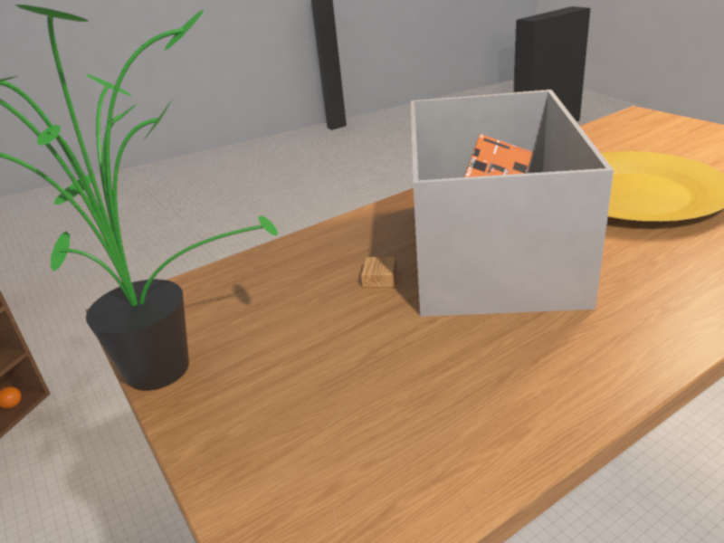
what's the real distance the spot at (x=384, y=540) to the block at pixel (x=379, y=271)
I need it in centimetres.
About 36.4 centimeters.
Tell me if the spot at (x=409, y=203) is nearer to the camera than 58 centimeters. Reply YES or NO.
NO.
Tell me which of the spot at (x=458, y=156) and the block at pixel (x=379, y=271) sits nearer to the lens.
The block at pixel (x=379, y=271).
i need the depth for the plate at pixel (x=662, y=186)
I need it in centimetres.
About 93.3 centimeters.
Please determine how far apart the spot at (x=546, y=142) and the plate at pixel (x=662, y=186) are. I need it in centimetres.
About 21.0 centimeters.
